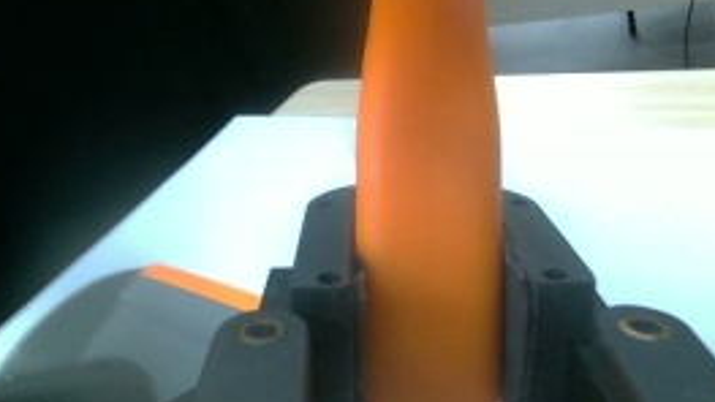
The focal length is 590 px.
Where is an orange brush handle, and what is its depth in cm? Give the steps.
Position in the image: (430, 139)
Endpoints: (359, 201), (498, 199)
Size in the image = sqrt((498 - 359)**2 + (201 - 199)**2) = 139 px
Physical size ~ 1.9 cm
Distance from the camera = focal length * physical size / size in the image = 590 * 1.9 / 139 = 8.1 cm
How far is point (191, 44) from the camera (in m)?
1.47
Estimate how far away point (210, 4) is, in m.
1.44
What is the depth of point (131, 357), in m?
0.34
